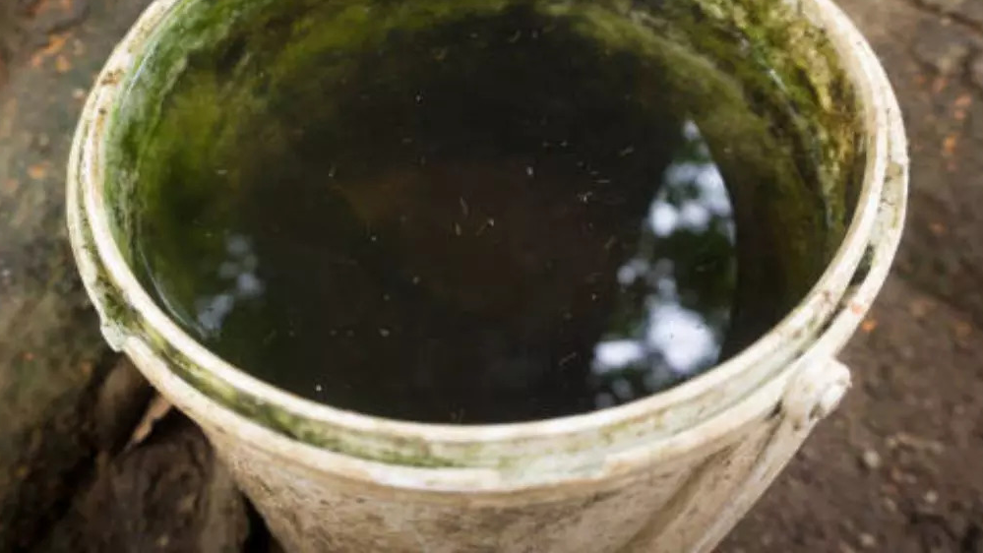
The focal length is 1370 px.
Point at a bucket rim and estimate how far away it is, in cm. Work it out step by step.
Location: (540, 432)
Opposite edges: (81, 262), (899, 212)
Apparent span = √((899 - 81)² + (262 - 212)²) = 820 px
Actual span ≈ 29.5 cm
Distance from the camera = focal length × actual span / apparent span = 1370 × 29.5 / 820 = 49.3 cm
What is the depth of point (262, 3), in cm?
65.5
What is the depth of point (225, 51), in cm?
64.5
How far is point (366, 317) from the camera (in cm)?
57.5
